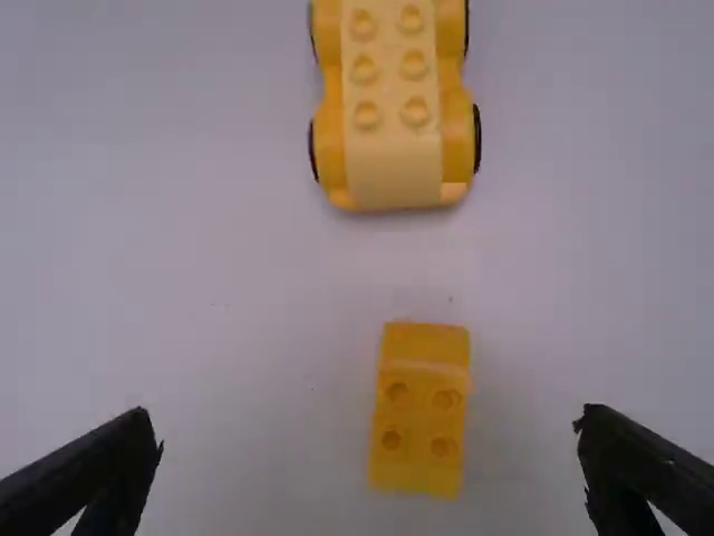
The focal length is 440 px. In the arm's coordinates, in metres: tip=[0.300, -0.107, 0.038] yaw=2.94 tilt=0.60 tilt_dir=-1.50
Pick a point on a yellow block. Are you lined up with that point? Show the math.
Yellow block: at (422, 376)
Going straight down, the gripper lands at: (396, 392)
Error right in the image ≈ 0.008 m
Error up in the image ≈ 0.005 m
Image right, in the arm's axes = (cos(yaw), sin(yaw)) = (cos(2.94), sin(2.94)) = (-0.980, 0.200)
Image up, in the arm's axes = (-sin(yaw), cos(yaw)) = (-0.200, -0.980)
Move = error right * image right + error up * image up = 0.008 * (-0.980, 0.200) + 0.005 * (-0.200, -0.980) = (-0.009, -0.003) m
New position = tip + move = (0.300, -0.107) + (-0.009, -0.003) = (0.291, -0.110) m
Length of the move = sqrt((-0.009)^2 + (-0.003)^2) = 0.009 m
Lined up (within 0.02 m)? 0.009 < 0.02, so yes
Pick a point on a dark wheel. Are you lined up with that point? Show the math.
Dark wheel: at (476, 114)
Going straight down, the gripper lands at: (396, 392)
Error right in the image ≈ 0.029 m
Error up in the image ≈ 0.095 m
Image right, in the arm's axes = (cos(yaw), sin(yaw)) = (cos(2.94), sin(2.94)) = (-0.980, 0.200)
Image up, in the arm's axes = (-sin(yaw), cos(yaw)) = (-0.200, -0.980)
Move = error right * image right + error up * image up = 0.029 * (-0.980, 0.200) + 0.095 * (-0.200, -0.980) = (-0.047, -0.087) m
New position = tip + move = (0.300, -0.107) + (-0.047, -0.087) = (0.253, -0.194) m
Length of the move = sqrt((-0.047)^2 + (-0.087)^2) = 0.099 m
Lined up (within 0.02 m)? 0.099 >= 0.02, so no
